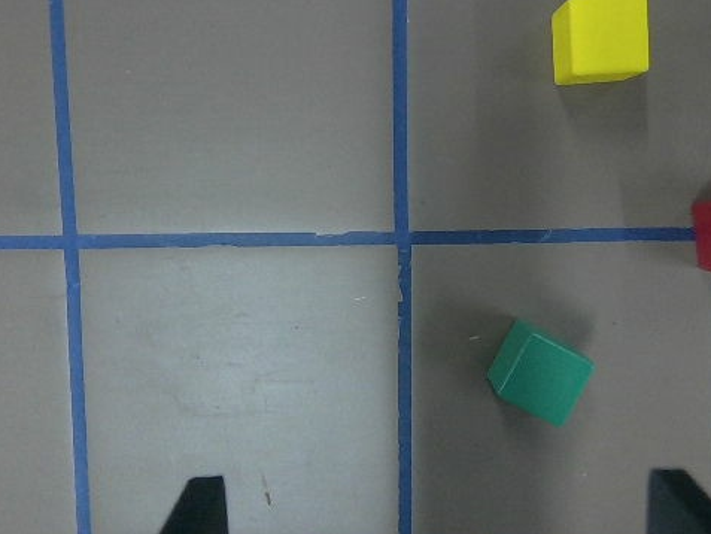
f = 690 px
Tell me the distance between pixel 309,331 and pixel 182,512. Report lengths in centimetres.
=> Approximately 37.7 cm.
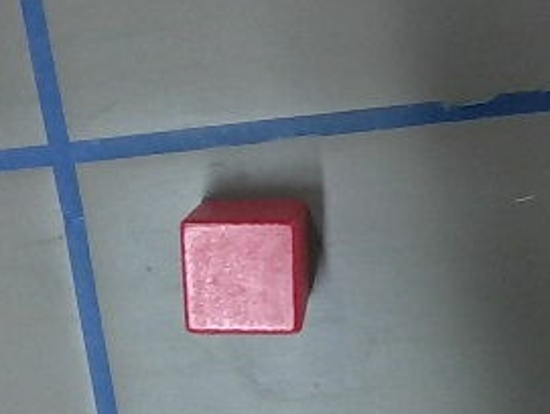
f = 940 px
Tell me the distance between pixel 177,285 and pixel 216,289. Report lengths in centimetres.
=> Approximately 6.0 cm.
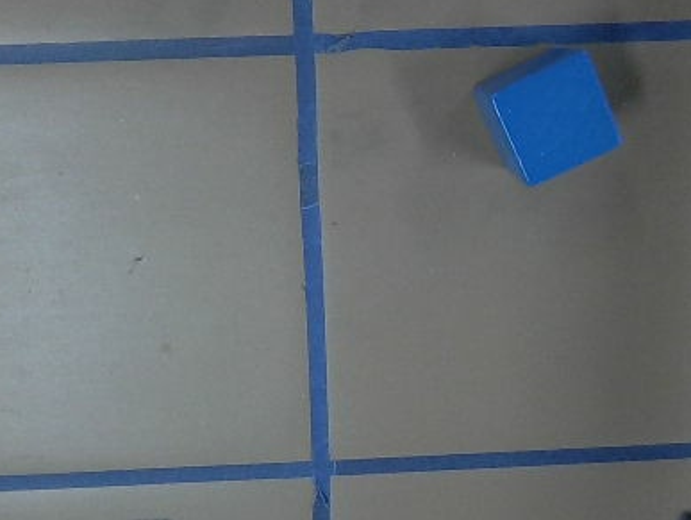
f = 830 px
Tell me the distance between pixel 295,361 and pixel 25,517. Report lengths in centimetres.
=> Approximately 18.4 cm.
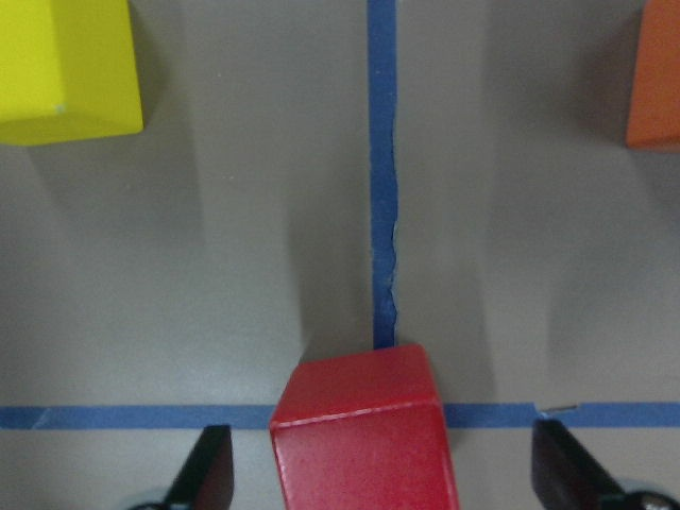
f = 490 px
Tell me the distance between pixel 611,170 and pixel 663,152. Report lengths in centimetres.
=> Approximately 1.8 cm.
